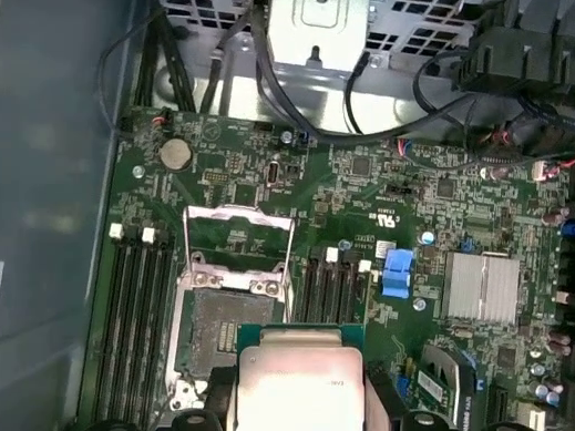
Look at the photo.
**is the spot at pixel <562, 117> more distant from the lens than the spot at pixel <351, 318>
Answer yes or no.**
no

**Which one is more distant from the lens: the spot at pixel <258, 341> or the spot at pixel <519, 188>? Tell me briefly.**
Farther: the spot at pixel <519, 188>

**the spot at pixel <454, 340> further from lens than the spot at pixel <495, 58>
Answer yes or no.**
yes

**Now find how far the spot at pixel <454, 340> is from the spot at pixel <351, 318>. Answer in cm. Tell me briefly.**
~7.0 centimetres

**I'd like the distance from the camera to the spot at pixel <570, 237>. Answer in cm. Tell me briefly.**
The camera is 29.4 centimetres from the spot at pixel <570, 237>.

